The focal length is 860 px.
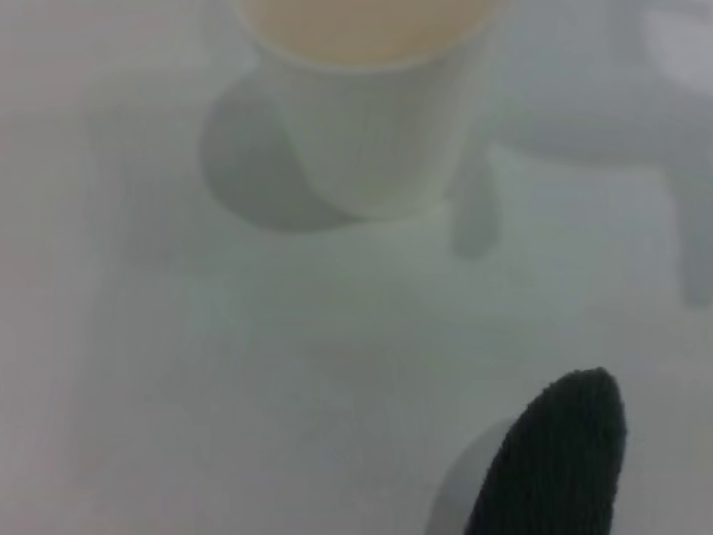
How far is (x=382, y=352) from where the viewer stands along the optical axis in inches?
9.74

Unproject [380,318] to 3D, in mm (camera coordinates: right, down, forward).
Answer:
(7, 15, 252)

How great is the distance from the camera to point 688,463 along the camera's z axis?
22.9cm

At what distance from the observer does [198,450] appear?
0.776 ft

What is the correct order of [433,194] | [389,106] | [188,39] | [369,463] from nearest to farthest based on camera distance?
[389,106] < [369,463] < [433,194] < [188,39]

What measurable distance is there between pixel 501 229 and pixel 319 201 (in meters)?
0.057

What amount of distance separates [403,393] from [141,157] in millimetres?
118

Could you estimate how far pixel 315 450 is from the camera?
0.771ft

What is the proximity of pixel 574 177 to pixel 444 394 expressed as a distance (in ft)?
0.272

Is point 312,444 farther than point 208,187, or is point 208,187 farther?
point 208,187

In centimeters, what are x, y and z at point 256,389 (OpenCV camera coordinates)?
(-2.8, 3.4, 24.4)

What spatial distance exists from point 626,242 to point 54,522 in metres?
0.179

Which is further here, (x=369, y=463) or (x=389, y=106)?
(x=369, y=463)

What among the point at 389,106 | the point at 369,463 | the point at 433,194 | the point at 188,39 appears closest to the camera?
the point at 389,106

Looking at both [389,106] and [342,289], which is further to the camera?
[342,289]

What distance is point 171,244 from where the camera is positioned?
26.8 cm

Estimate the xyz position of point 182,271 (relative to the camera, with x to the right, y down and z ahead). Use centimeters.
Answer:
(-5.3, 0.1, 26.3)

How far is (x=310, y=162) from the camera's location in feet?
0.826

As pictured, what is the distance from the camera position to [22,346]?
0.254 m

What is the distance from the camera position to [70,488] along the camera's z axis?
233mm

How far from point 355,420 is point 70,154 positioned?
0.132 m

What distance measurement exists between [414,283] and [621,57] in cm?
10.9

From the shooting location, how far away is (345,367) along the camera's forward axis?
24.6 cm
